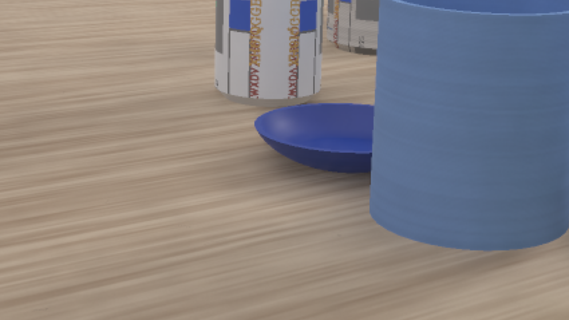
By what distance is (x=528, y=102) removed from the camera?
1.353 feet

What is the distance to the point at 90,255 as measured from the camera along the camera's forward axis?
0.416 m

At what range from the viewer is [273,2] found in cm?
60.5

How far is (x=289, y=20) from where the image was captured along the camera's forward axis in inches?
24.03

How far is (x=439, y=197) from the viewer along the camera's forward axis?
1.396 feet

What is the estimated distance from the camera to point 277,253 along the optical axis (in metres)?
0.420

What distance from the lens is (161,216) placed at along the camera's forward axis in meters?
0.456

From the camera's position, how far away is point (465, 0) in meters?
0.479
